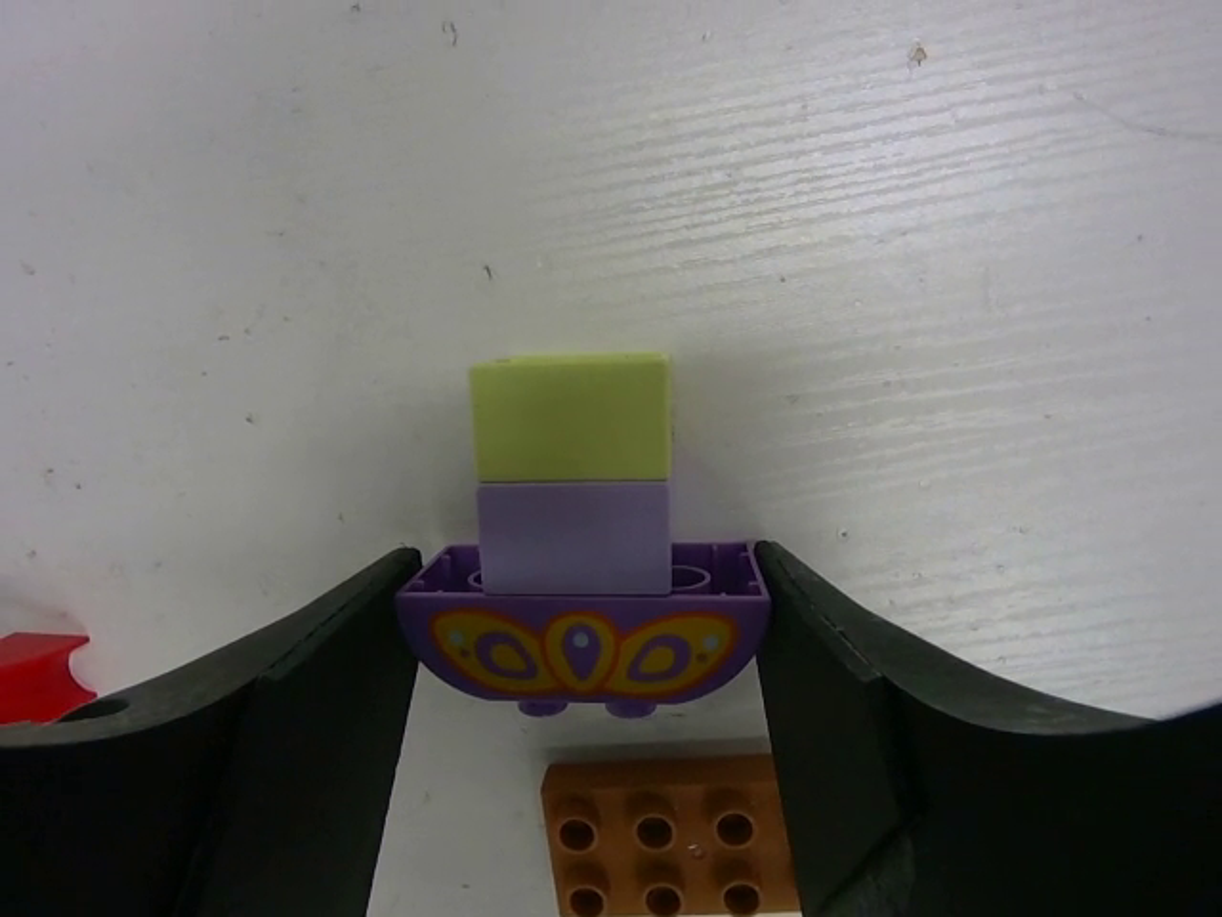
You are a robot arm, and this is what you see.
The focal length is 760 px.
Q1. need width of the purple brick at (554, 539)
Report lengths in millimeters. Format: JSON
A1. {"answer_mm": 18}

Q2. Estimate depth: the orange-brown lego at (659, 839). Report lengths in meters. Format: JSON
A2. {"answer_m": 0.154}

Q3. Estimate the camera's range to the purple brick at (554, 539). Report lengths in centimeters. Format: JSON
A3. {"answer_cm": 12.4}

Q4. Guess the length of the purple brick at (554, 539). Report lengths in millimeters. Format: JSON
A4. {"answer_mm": 31}

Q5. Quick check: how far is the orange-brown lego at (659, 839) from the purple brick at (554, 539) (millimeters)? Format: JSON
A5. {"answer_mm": 73}

